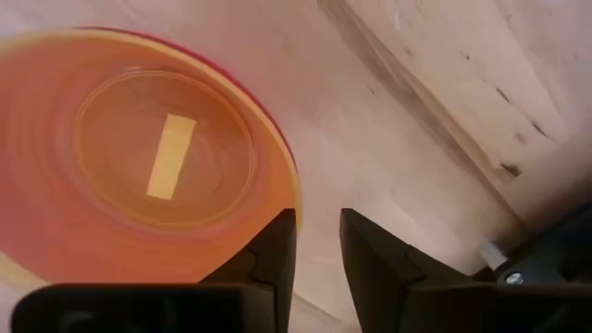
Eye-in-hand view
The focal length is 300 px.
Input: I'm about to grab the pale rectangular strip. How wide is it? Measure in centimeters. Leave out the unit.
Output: 1.3
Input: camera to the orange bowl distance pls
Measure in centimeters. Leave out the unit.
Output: 15.4
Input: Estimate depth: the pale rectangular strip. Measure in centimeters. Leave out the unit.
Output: 14.3
